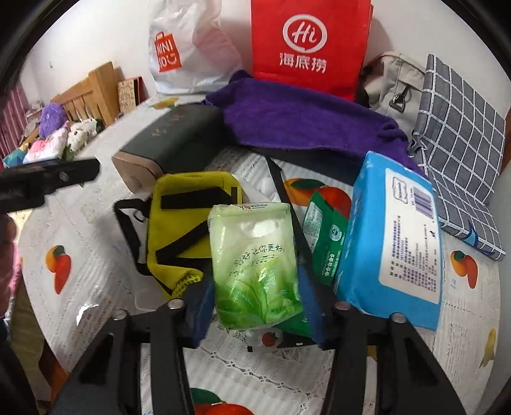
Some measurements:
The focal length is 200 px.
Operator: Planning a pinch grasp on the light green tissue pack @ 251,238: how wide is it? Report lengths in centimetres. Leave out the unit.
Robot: 4
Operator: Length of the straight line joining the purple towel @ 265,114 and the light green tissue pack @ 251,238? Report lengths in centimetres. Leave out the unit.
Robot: 28
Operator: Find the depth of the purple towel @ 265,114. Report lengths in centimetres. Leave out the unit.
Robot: 31
